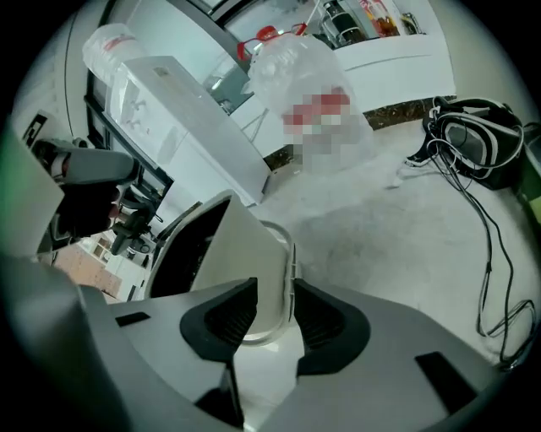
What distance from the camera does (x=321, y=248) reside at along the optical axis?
0.918 feet

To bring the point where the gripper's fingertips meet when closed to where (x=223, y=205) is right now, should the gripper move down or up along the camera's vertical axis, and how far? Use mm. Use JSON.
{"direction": "up", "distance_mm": 70}

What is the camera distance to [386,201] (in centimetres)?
24.4

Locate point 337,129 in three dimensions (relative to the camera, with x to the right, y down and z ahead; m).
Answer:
(0.177, -0.240, 0.293)

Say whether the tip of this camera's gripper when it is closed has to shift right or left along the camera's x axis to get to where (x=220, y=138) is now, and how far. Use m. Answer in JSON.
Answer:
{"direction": "left", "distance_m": 0.211}

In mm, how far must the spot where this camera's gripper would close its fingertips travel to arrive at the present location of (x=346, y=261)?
199

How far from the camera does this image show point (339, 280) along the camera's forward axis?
0.703 ft

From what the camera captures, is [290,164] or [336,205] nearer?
[336,205]

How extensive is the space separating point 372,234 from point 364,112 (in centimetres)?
53.7

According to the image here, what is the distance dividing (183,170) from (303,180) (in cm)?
51.5

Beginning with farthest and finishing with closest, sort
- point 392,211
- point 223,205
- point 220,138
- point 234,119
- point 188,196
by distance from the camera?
point 188,196
point 234,119
point 220,138
point 392,211
point 223,205

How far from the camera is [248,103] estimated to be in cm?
47.4

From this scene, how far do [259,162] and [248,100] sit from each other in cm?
31.0

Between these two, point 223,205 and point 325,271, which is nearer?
point 223,205

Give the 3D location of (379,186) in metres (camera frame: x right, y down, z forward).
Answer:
(0.280, -0.079, 0.276)

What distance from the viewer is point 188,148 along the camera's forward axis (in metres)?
0.382

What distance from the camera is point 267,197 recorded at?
572 mm

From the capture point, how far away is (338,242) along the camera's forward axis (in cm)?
26.4

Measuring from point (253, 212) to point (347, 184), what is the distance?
15.33 inches

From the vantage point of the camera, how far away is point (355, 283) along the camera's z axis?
19.4cm

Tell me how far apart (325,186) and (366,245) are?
0.787 ft

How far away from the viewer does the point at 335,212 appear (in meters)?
0.319

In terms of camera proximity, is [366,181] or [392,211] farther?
[366,181]

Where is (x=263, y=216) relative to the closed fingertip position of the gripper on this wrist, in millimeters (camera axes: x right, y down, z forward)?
(-35, -51, 395)

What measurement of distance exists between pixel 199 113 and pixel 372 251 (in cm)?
69.4

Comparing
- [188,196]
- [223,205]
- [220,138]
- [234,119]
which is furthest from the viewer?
[188,196]

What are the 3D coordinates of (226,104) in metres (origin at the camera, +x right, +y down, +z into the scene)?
(-0.380, -0.891, 0.788)
